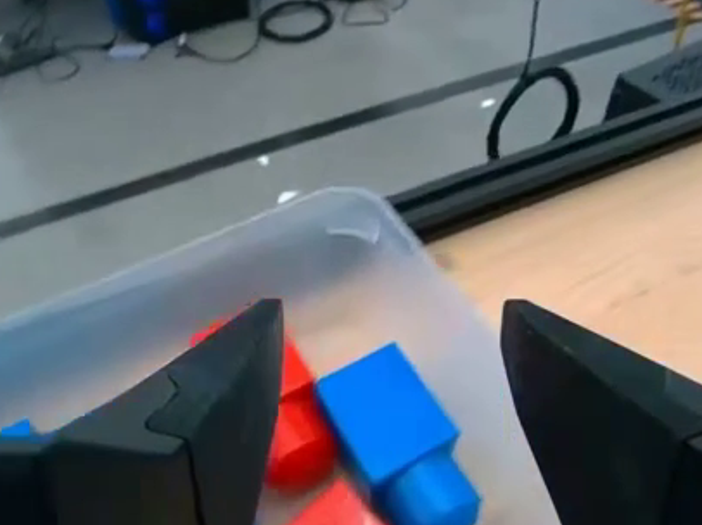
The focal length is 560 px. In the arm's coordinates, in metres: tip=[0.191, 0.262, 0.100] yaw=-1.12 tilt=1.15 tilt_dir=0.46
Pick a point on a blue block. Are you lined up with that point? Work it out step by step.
Blue block: at (384, 411)
Spot straight below the gripper: (381, 481)
Gap right in the picture ≈ 0.002 m
Gap up in the picture ≈ 0.021 m
Picture right, in the arm's axes = (cos(yaw), sin(yaw)) = (cos(-1.12), sin(-1.12)) = (0.436, -0.900)
Picture up, in the arm's axes = (-sin(yaw), cos(yaw)) = (0.900, 0.436)
Move = gap right × picture right + gap up × picture up = 0.002 × (0.436, -0.900) + 0.021 × (0.900, 0.436) = (0.020, 0.007) m
Goal = tip + move = (0.191, 0.262) + (0.020, 0.007) = (0.211, 0.269) m
Length of the move = √(0.020² + 0.007²) = 0.021 m
Lined up (within 0.02 m)? 0.021 ≥ 0.02, so no
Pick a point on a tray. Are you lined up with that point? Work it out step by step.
Tray: at (351, 230)
Spot straight below the gripper: (381, 481)
Gap right in the picture ≈ -0.007 m
Gap up in the picture ≈ 0.082 m
Picture right, in the arm's axes = (cos(yaw), sin(yaw)) = (cos(-1.12), sin(-1.12)) = (0.436, -0.900)
Picture up, in the arm's axes = (-sin(yaw), cos(yaw)) = (0.900, 0.436)
Move = gap right × picture right + gap up × picture up = -0.007 × (0.436, -0.900) + 0.082 × (0.900, 0.436) = (0.071, 0.042) m
Goal = tip + move = (0.191, 0.262) + (0.071, 0.042) = (0.262, 0.304) m
Length of the move = √(0.071² + 0.042²) = 0.082 m
Lined up (within 0.02 m)? 0.082 ≥ 0.02, so no
